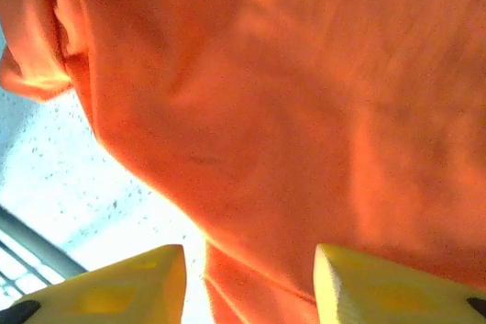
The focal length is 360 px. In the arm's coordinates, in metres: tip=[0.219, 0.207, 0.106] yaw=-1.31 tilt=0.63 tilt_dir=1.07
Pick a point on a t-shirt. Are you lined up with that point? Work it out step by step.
T-shirt: pixel (313, 72)
Where the gripper would land, going straight down: (334, 196)
Error right in the image ≈ -0.009 m
Error up in the image ≈ 0.058 m
Image right, in the arm's axes = (cos(yaw), sin(yaw)) = (cos(-1.31), sin(-1.31)) = (0.258, -0.966)
Image up, in the arm's axes = (-sin(yaw), cos(yaw)) = (0.966, 0.258)
Move = error right × image right + error up × image up = -0.009 × (0.258, -0.966) + 0.058 × (0.966, 0.258) = (0.054, 0.024) m
Target = tip + move = (0.219, 0.207) + (0.054, 0.024) = (0.273, 0.231) m
Distance to move = √(0.054² + 0.024²) = 0.059 m
Lined up (within 0.02 m)? 0.059 ≥ 0.02, so no
